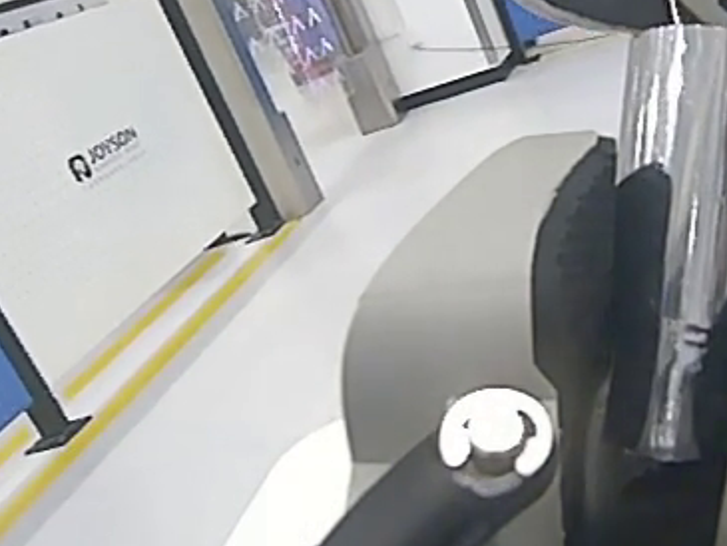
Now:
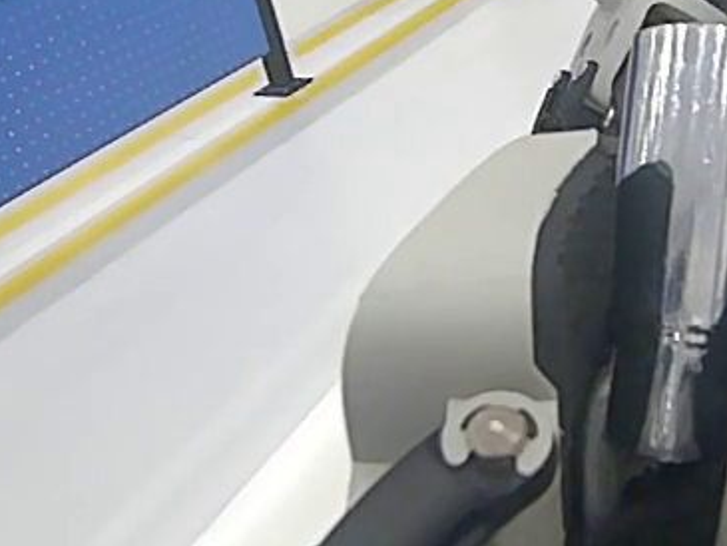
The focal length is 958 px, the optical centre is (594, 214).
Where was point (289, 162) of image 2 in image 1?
[85, 508]
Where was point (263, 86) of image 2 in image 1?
[35, 441]
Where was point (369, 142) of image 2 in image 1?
[162, 472]
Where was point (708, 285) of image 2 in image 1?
moved
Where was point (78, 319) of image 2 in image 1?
out of view
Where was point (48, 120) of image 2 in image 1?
out of view
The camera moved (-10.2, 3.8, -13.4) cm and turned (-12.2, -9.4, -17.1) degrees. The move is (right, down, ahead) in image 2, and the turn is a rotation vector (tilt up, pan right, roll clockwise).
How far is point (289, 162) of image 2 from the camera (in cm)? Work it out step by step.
Match in image 1: (85, 508)
Lens distortion: too large to triangulate
Depth: about 253.5 cm
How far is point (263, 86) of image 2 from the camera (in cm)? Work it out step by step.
Match in image 1: (35, 441)
Lens distortion: too large to triangulate
Depth: about 309.7 cm
